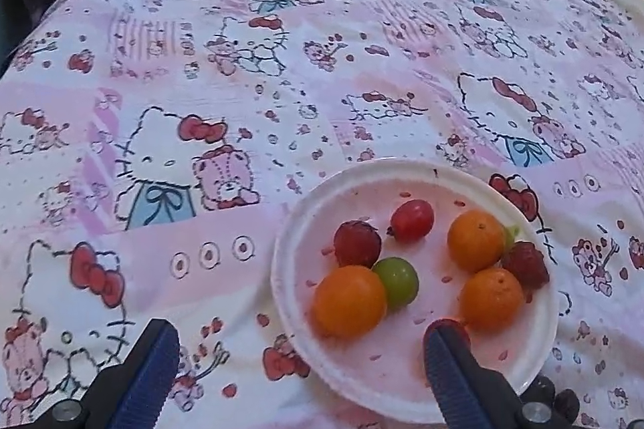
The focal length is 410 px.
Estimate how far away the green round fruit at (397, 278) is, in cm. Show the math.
Real size ≈ 3.2 cm
Endpoints: (389, 257), (408, 304)
Apparent size = √((408 - 389)² + (304 - 257)²) = 51 px
Depth = focal length × real size / apparent size = 410 × 3.2 / 51 = 25.7 cm
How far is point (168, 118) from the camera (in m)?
0.35
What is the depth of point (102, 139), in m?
0.31
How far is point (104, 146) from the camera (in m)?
0.31
